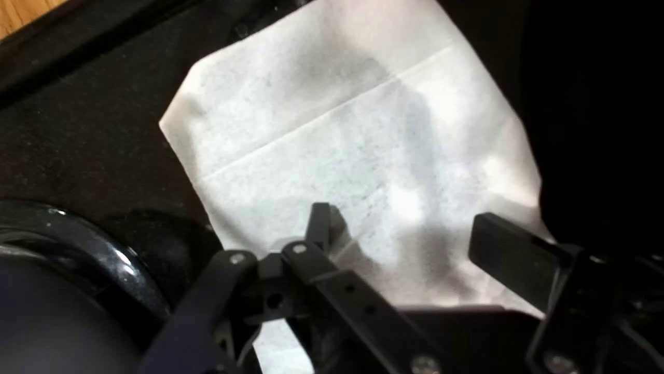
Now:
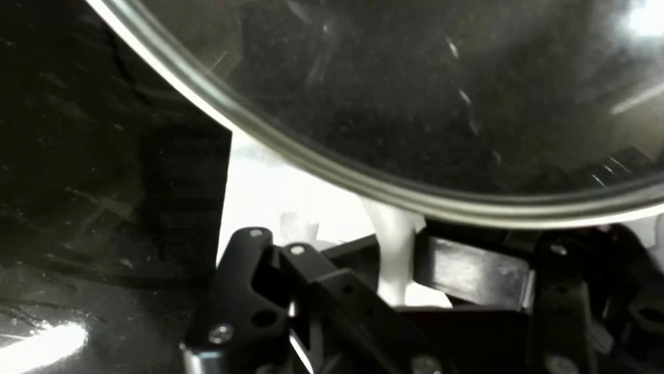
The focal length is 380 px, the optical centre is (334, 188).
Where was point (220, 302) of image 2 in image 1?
on the gripper
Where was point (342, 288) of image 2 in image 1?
on the gripper
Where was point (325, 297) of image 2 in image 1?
on the gripper
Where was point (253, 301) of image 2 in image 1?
on the gripper
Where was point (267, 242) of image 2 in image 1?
on the gripper
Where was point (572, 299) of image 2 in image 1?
on the gripper
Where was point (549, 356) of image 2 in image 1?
on the gripper
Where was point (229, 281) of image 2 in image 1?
on the gripper
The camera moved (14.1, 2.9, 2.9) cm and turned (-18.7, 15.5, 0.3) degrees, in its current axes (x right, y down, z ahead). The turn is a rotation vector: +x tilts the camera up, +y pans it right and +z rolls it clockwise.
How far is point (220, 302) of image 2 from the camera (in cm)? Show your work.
In image 1: it moves with the camera, so can't triangulate
Depth ≈ 9.2 cm
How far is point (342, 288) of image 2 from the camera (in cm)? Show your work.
In image 1: it moves with the camera, so can't triangulate
Depth ≈ 9.2 cm
